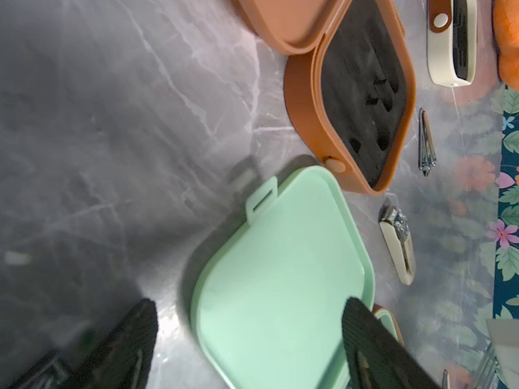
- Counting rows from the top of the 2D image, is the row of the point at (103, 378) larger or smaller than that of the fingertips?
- Larger
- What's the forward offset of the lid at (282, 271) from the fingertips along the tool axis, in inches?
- Roughly 1.6 in
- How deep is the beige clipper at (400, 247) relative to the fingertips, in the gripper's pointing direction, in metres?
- Roughly 0.105 m
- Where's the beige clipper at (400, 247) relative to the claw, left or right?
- Right
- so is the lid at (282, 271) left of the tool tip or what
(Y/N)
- N
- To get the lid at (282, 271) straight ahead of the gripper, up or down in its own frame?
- Down
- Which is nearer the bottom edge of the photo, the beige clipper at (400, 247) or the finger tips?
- The finger tips
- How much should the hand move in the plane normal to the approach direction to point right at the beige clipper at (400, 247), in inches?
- Right by 4.8 in; down by 2.9 in
